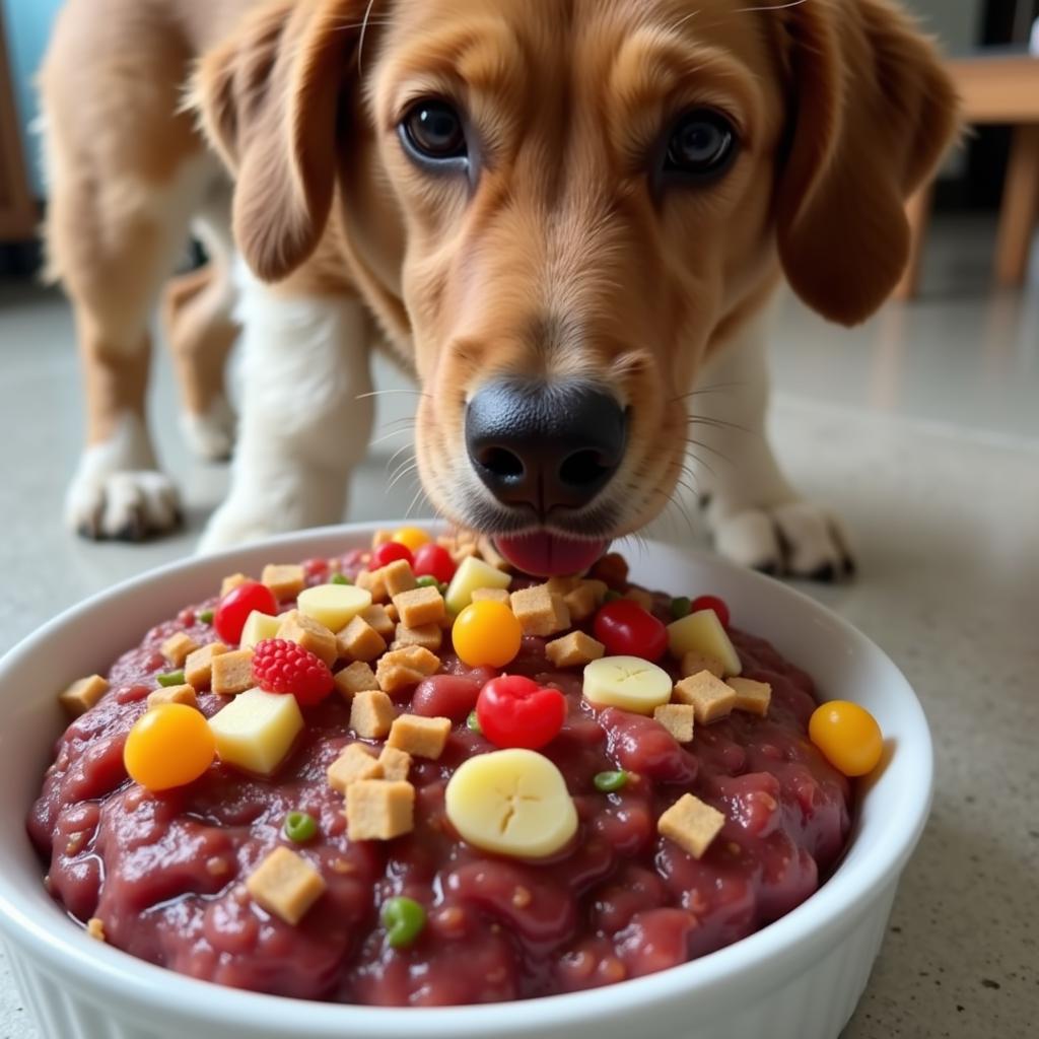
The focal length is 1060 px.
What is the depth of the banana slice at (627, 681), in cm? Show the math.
Edges: (583, 678), (672, 690)
Actual size ≈ 2.0 cm
Apparent size = √((672 − 583)² + (690 − 678)²) = 90 px
Depth = focal length × actual size / apparent size = 1060 × 2.0 / 90 = 23.6 cm
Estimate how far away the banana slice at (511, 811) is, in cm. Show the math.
Edges: (445, 808), (577, 809)
Actual size ≈ 2.5 cm
Apparent size = √((577 − 445)² + (809 − 808)²) = 132 px
Depth = focal length × actual size / apparent size = 1060 × 2.5 / 132 = 20.1 cm
